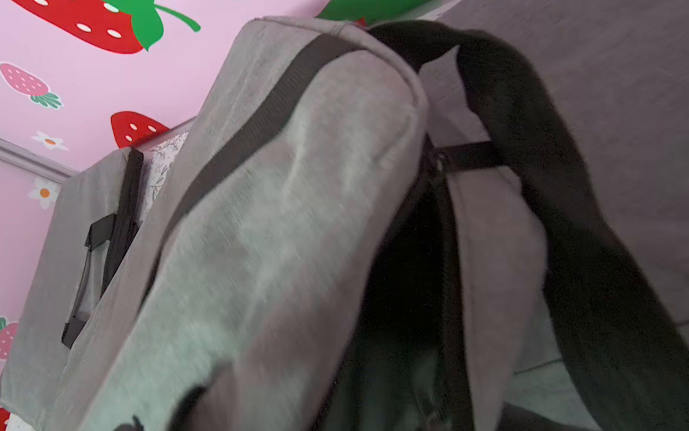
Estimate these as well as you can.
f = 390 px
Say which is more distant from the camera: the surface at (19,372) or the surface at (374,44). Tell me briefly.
The surface at (19,372), I'd say.

